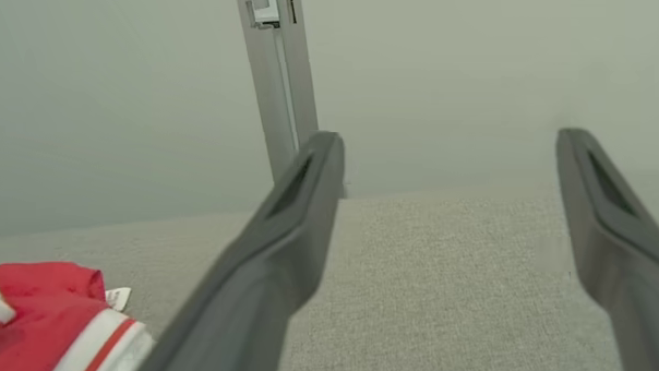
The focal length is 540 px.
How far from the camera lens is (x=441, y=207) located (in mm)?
458

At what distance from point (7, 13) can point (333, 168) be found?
0.755 meters

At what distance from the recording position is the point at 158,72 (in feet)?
2.420

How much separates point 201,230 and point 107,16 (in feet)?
1.223

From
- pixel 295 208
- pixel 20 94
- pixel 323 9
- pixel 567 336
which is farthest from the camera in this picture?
pixel 20 94

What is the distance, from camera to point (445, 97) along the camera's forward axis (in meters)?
0.732

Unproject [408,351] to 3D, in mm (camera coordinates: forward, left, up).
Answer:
(319, -46, -94)

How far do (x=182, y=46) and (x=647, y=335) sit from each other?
719 mm

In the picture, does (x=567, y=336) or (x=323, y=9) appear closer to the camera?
(x=567, y=336)

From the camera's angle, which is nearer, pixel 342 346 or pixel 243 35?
pixel 342 346

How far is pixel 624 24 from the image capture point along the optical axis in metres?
0.653

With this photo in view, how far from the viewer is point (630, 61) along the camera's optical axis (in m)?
0.677

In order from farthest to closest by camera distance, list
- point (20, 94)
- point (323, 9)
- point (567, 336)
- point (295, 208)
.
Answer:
1. point (20, 94)
2. point (323, 9)
3. point (567, 336)
4. point (295, 208)

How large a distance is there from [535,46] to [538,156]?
0.556 feet

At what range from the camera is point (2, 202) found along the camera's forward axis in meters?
0.841

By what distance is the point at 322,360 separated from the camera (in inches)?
12.76

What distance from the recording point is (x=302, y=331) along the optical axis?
0.347 meters

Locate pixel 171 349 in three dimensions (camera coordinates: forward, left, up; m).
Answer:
(0.073, 0.019, -0.020)

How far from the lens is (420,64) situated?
71.2 cm

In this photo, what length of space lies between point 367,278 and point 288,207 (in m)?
0.296

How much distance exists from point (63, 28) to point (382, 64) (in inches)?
15.83

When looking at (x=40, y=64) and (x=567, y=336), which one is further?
(x=40, y=64)

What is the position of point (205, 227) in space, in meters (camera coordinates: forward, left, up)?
(0.491, 0.101, -0.034)
